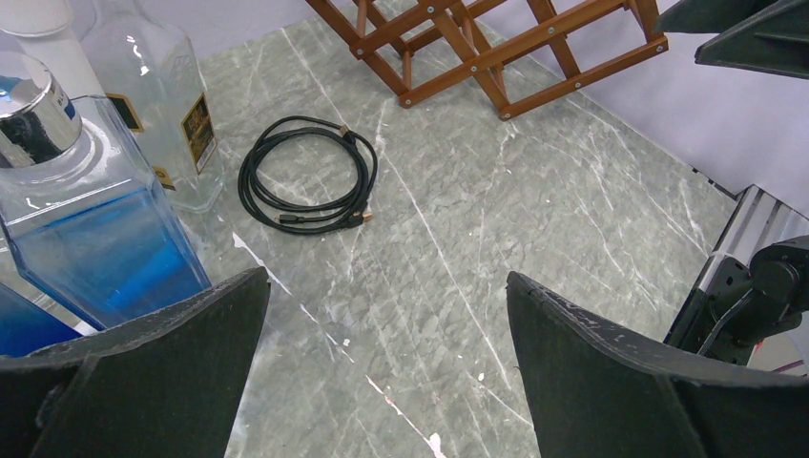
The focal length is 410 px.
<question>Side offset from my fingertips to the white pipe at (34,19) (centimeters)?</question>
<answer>17.8 centimeters to the left</answer>
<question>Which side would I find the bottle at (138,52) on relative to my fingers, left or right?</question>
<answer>left</answer>
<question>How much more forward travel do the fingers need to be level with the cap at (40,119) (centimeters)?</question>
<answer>3.5 centimeters</answer>
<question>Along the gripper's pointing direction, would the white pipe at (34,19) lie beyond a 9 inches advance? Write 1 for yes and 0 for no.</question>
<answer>0</answer>
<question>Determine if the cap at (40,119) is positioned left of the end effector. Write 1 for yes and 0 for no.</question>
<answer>1</answer>
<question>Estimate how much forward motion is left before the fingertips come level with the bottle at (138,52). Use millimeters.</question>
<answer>215 millimeters</answer>
